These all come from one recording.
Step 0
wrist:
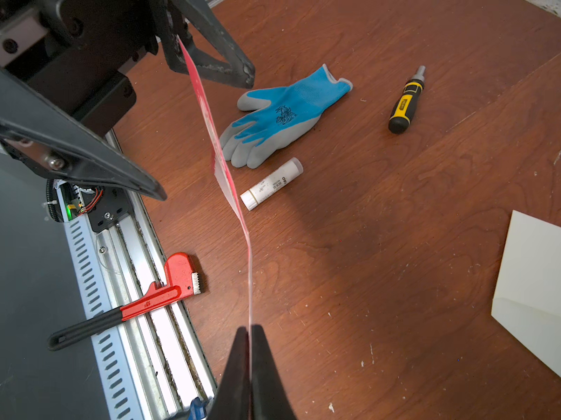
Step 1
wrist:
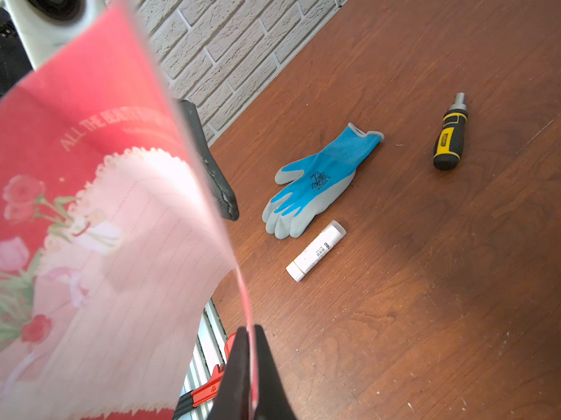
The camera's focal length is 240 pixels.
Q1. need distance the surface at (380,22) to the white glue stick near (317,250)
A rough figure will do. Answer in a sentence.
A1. A string stretched from the surface at (380,22) to the white glue stick near (317,250) would measure 51 cm.

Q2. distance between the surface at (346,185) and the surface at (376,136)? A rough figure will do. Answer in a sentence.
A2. Measured point to point, the surface at (346,185) and the surface at (376,136) are 9 cm apart.

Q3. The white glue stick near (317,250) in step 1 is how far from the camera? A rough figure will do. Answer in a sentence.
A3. The photo places the white glue stick near (317,250) in step 1 at a depth of 35 cm.

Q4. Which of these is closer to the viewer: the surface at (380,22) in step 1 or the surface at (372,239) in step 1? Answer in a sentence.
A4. Comparing the surface at (380,22) in step 1 and the surface at (372,239) in step 1, the smaller distance from the camera belongs to the surface at (372,239) in step 1.

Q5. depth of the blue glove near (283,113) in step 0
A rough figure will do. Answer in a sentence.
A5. The blue glove near (283,113) in step 0 has a depth from the camera of 39 cm.

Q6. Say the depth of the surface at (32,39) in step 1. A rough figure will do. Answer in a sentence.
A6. From where the picture was taken, the surface at (32,39) in step 1 is about 8 cm away.

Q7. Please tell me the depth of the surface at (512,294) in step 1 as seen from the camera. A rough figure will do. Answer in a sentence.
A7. Measured from the camera, the surface at (512,294) in step 1 is 27 cm away.

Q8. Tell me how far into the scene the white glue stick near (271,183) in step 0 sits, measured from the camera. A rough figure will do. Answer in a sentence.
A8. Relative to the camera, the white glue stick near (271,183) in step 0 sits at a depth of 34 cm.

